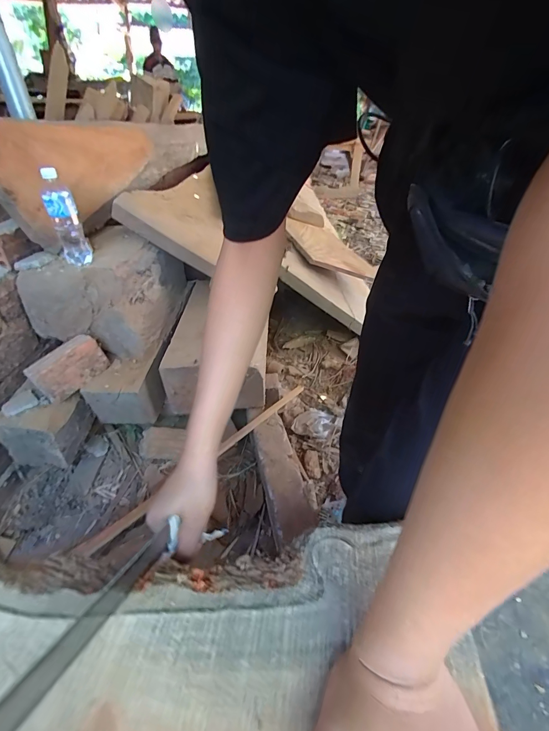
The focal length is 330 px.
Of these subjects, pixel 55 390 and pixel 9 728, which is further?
pixel 55 390

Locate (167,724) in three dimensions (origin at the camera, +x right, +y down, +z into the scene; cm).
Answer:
(-5.8, 19.5, 17.9)

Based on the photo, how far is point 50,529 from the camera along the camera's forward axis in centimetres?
89.5

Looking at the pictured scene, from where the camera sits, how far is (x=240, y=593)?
23.3cm

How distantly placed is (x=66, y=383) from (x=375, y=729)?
92.9 cm

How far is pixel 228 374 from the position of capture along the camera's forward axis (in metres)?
0.34

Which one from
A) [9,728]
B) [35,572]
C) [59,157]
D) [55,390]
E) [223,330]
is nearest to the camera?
[9,728]

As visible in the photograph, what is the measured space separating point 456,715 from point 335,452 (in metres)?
0.94

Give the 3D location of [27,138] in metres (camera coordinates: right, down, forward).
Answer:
(-0.656, -0.603, 0.877)

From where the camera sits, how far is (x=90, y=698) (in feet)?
0.61

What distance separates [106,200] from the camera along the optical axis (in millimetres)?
1127

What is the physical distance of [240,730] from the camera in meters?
0.18

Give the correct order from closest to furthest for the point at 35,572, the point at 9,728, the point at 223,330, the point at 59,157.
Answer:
the point at 9,728 → the point at 35,572 → the point at 223,330 → the point at 59,157

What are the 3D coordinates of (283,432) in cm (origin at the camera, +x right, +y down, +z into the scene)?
(2.7, 20.9, 102.3)

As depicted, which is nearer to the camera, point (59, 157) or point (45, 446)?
point (45, 446)

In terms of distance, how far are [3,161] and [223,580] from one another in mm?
1053

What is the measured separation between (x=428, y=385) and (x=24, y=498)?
3.762 ft

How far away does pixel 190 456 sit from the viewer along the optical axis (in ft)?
1.11

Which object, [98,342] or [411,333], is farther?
[98,342]

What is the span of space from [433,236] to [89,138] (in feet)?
4.35

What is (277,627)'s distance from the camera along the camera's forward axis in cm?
21.6

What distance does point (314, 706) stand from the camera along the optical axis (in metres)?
0.19

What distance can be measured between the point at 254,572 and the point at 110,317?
2.745 feet
